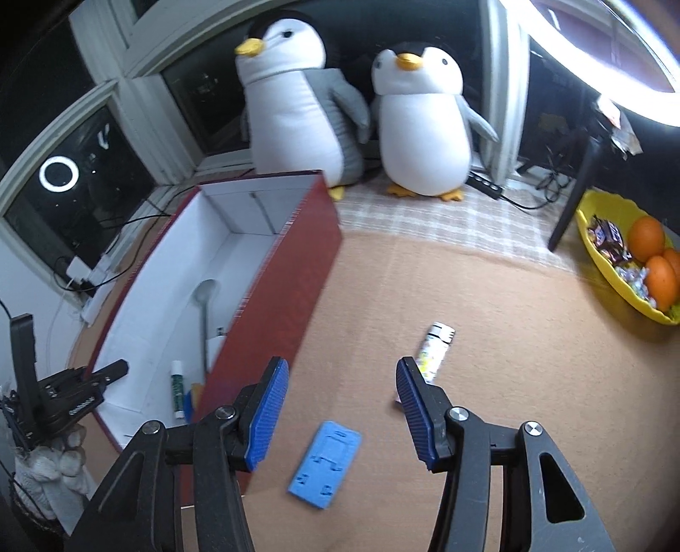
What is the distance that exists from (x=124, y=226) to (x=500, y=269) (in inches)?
30.14

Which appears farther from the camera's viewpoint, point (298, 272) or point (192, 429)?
point (298, 272)

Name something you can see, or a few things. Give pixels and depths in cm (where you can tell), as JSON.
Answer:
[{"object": "white patterned lighter", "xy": [434, 348], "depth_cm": 21.7}, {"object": "blue flat block", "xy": [325, 463], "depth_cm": 18.8}, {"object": "box", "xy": [289, 272], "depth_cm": 21.1}, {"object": "yellow bowl", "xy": [612, 280]}]

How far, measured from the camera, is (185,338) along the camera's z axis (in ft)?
0.946

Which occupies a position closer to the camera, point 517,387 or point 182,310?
point 517,387

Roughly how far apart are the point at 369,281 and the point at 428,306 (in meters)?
0.067

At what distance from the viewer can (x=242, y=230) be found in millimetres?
360

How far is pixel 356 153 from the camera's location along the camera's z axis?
329 mm

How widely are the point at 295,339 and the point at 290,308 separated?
0.116ft

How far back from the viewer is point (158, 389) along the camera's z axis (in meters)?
0.257

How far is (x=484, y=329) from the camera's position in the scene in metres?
0.224

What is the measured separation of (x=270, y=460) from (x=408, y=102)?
39.6cm

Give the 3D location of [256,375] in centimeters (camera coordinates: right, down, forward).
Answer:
(-6.6, 6.2, 19.1)

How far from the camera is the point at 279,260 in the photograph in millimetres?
195

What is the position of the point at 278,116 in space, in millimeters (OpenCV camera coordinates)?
(-80, -226, 269)

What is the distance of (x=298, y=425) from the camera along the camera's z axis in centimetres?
21.5

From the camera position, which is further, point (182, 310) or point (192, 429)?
point (182, 310)

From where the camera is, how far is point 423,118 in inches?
9.26
